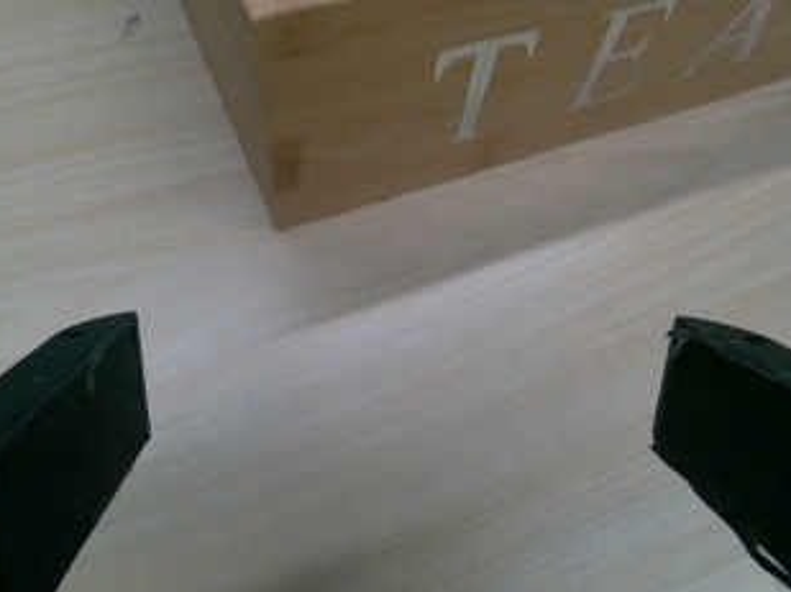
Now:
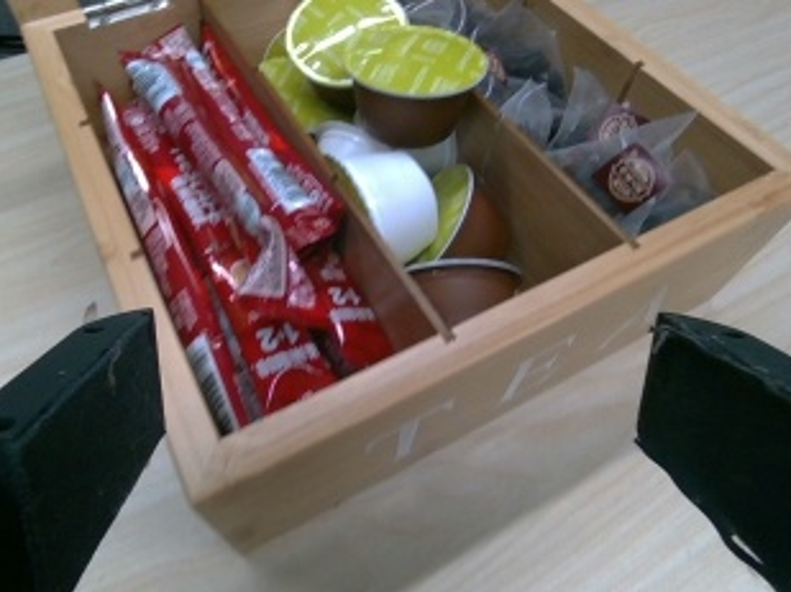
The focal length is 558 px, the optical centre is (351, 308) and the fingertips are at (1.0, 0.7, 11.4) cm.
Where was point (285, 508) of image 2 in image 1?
[336, 149]
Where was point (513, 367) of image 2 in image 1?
[602, 17]
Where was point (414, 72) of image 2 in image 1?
out of view
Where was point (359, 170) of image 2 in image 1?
out of view
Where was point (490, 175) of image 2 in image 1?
out of view
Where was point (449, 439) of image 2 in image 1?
[509, 154]
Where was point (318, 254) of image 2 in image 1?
out of view
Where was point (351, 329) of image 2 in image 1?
out of view
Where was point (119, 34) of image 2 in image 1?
out of view
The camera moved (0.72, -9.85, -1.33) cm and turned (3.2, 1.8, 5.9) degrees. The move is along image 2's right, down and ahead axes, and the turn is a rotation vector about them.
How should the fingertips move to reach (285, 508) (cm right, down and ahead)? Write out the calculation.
Match in image 1: (336, 149)
Lens distortion: small
Corrected for the turn = (336, 149) rotated by (-3.2, -1.8, -5.9) degrees = (304, 185)
Parallax in y = 185 - 508 = -323 px
Pixels from centre = 185 - 308 = -123 px
Depth = (focal length · move down - pixels from centre · move ahead) / parallax = (558 · (-9.85) - (-123) · (-1.33)) / (-323) = (-5496.3 - 163.59) / (-323) = -5659.89 / (-323) = 17.5 cm
Right of the camera = (x - centre x) · depth / focal length = (285 - 351) · 17.5 / 558 = -2.1 cm
Down from the camera = (y - centre y) · depth / focal length = (508 - 308) · 17.5 / 558 = 6.3 cm
From the fingertips = (right, down, depth) - fingertips = (-2.1, 6.3, 17.5) - (1.0, 0.7, 11.4) = (-3.1, 5.6, 6.1) cm
Would the fingertips close on that exact spot? no
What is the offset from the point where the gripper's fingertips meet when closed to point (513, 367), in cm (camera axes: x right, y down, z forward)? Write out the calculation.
Match in image 1: (602, 17)
Lens distortion: small
Corrected for the turn = (602, 17) rotated by (-3.2, -1.8, -5.9) degrees = (546, 37)
Parallax in y = 37 - 367 = -330 px
Pixels from centre = 37 - 308 = -271 px
Depth = (focal length · move down - pixels from centre · move ahead) / parallax = (558 · (-9.85) - (-271) · (-1.33)) / (-330) = (-5496.3 - 360.43) / (-330) = -5856.73 / (-330) = 17.7 cm
Right of the camera = (x - centre x) · depth / focal length = (513 - 351) · 17.7 / 558 = 5.1 cm
Down from the camera = (y - centre y) · depth / focal length = (367 - 308) · 17.7 / 558 = 1.9 cm
From the fingertips = (right, down, depth) - fingertips = (5.1, 1.9, 17.7) - (1.0, 0.7, 11.4) = (4.1, 1.2, 6.3) cm
Would the fingertips close on that exact spot? no
